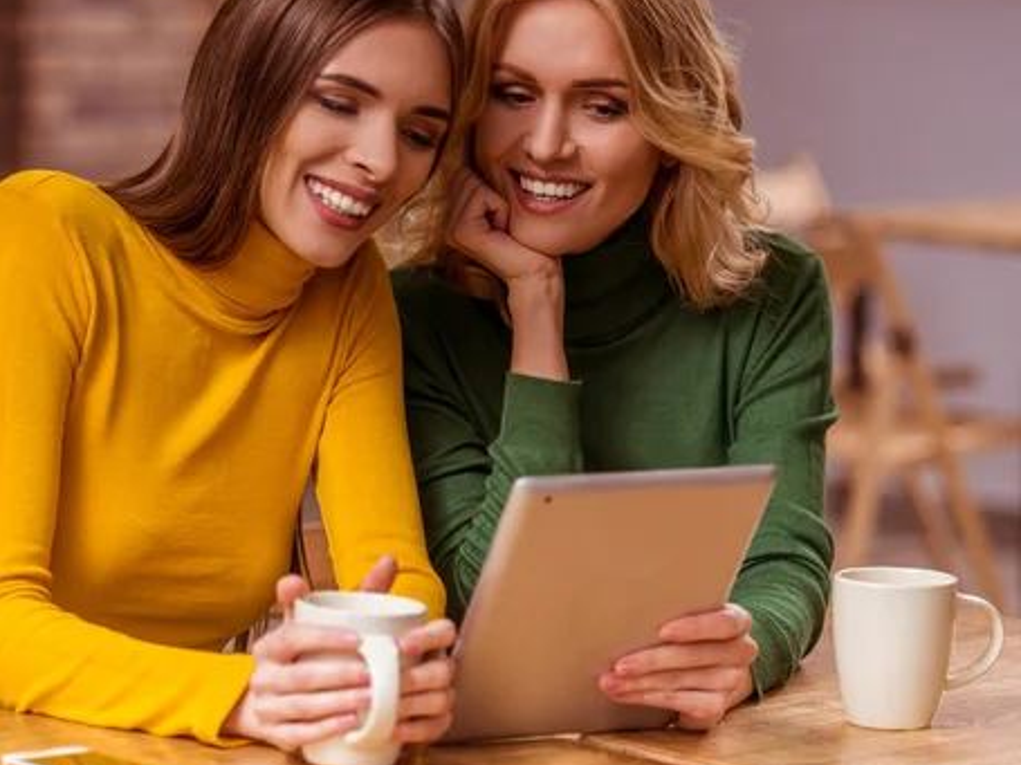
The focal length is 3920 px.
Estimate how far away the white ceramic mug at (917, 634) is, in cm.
275.6
